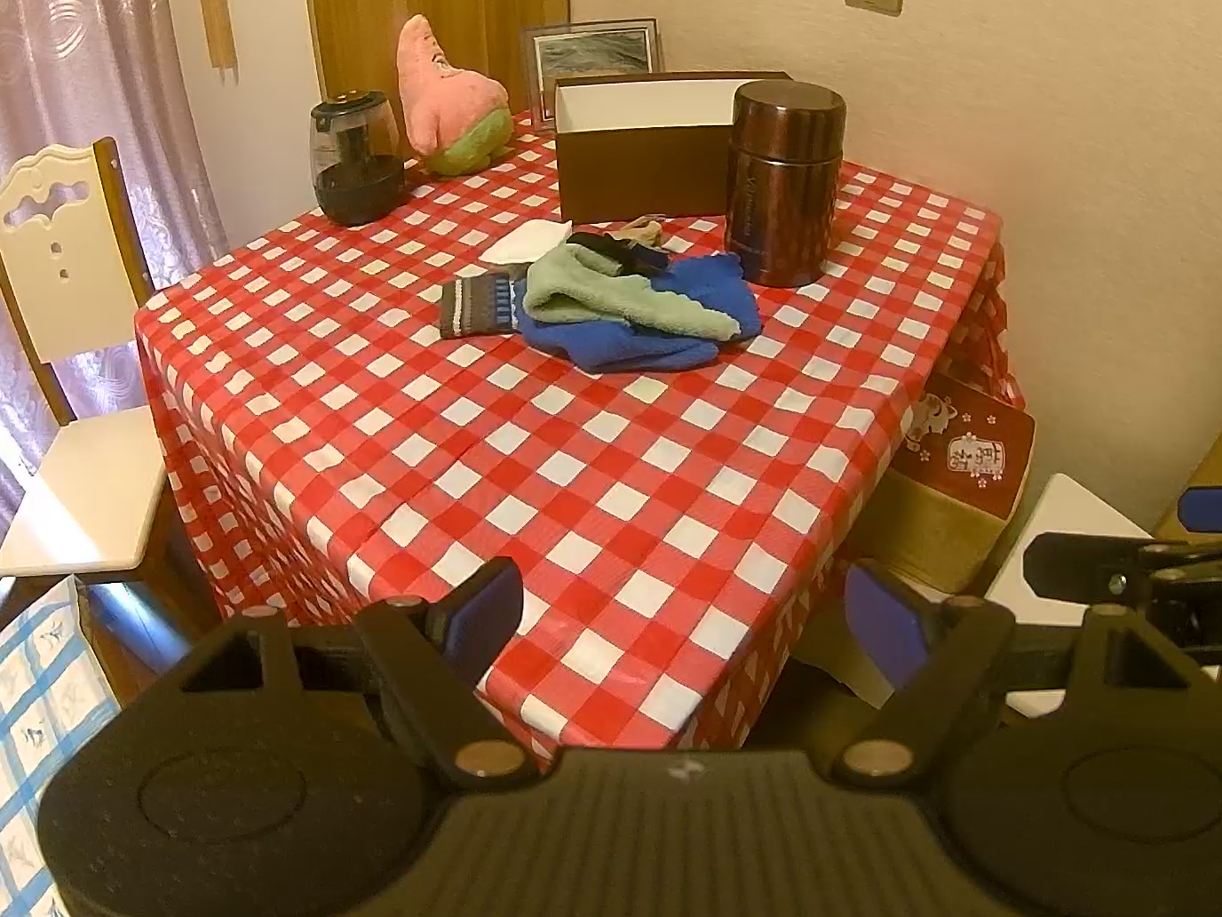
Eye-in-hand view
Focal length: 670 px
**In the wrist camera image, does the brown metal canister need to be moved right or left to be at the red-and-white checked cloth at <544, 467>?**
left

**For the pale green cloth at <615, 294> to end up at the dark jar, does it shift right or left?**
left

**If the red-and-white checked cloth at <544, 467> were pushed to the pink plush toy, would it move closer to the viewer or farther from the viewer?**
farther

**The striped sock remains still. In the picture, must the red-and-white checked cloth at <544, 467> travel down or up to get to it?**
up

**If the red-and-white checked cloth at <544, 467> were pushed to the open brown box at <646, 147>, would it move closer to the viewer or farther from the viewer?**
farther

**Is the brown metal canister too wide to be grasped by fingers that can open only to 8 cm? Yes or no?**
yes

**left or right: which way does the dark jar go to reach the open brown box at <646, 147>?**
right

